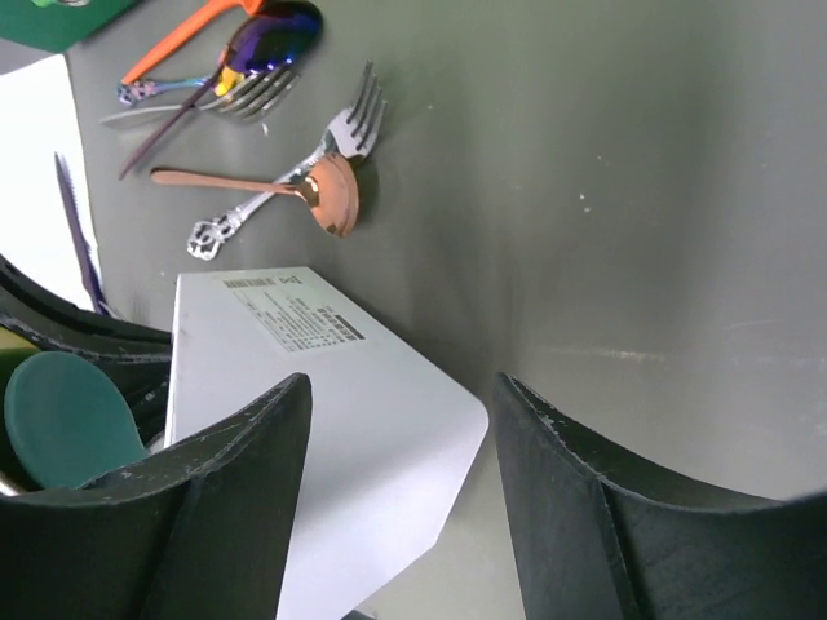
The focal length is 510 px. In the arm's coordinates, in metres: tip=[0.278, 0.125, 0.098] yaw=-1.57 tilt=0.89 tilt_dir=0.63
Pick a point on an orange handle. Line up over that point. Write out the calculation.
Orange handle: pixel (173, 38)
Where the gripper would land: (520, 330)
Offset right in the picture ≈ -0.221 m
Offset up in the picture ≈ 0.152 m
Picture right, in the arm's axes = (cos(yaw), sin(yaw)) = (cos(-1.57), sin(-1.57)) = (0.001, -1.000)
Picture up, in the arm's axes = (-sin(yaw), cos(yaw)) = (1.000, 0.001)
Move = offset right × picture right + offset up × picture up = -0.221 × (0.001, -1.000) + 0.152 × (1.000, 0.001) = (0.152, 0.221) m
Goal = tip + move = (0.278, 0.125) + (0.152, 0.221) = (0.430, 0.346) m
Length of the move = √(0.152² + 0.221²) = 0.268 m
Lined up before moving (within 0.02 m)? 0.268 ≥ 0.02, so no
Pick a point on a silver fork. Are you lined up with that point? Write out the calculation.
Silver fork: pixel (352, 132)
Where the gripper would land: (520, 330)
Offset right in the picture ≈ -0.085 m
Offset up in the picture ≈ 0.087 m
Picture right, in the arm's axes = (cos(yaw), sin(yaw)) = (cos(-1.57), sin(-1.57)) = (0.001, -1.000)
Picture up, in the arm's axes = (-sin(yaw), cos(yaw)) = (1.000, 0.001)
Move = offset right × picture right + offset up × picture up = -0.085 × (0.001, -1.000) + 0.087 × (1.000, 0.001) = (0.087, 0.085) m
Goal = tip + move = (0.278, 0.125) + (0.087, 0.085) = (0.365, 0.210) m
Length of the move = √(0.087² + 0.085²) = 0.122 m
Lined up (within 0.02 m)? 0.122 ≥ 0.02, so no
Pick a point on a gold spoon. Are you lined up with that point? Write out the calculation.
Gold spoon: pixel (328, 190)
Where the gripper would land: (520, 330)
Offset right in the picture ≈ -0.082 m
Offset up in the picture ≈ 0.059 m
Picture right, in the arm's axes = (cos(yaw), sin(yaw)) = (cos(-1.57), sin(-1.57)) = (0.001, -1.000)
Picture up, in the arm's axes = (-sin(yaw), cos(yaw)) = (1.000, 0.001)
Move = offset right × picture right + offset up × picture up = -0.082 × (0.001, -1.000) + 0.059 × (1.000, 0.001) = (0.059, 0.082) m
Goal = tip + move = (0.278, 0.125) + (0.059, 0.082) = (0.337, 0.207) m
Length of the move = √(0.059² + 0.082²) = 0.101 m
Lined up (within 0.02 m)? 0.101 ≥ 0.02, so no
